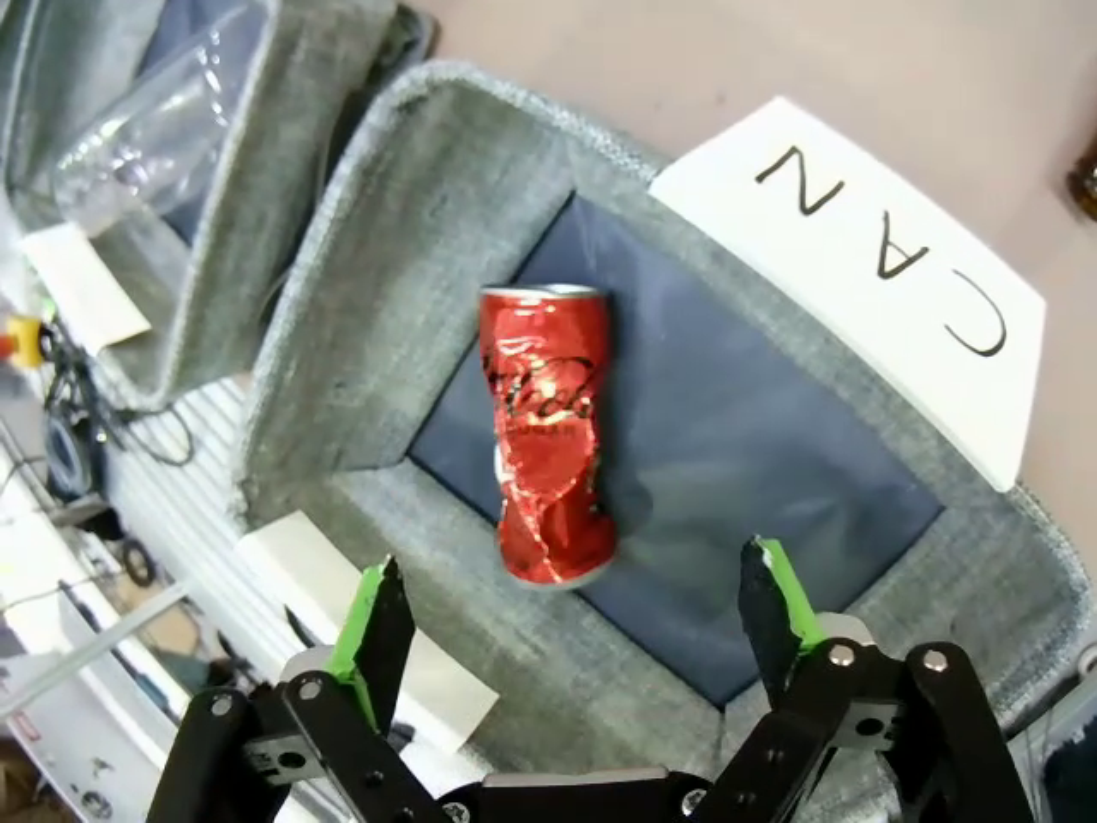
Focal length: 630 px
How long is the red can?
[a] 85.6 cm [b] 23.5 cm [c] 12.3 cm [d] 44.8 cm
c
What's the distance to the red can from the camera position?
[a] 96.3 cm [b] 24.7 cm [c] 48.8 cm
b
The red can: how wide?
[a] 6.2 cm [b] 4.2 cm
b
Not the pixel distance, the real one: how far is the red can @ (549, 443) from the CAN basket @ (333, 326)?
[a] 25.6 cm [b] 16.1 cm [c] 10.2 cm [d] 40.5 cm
c
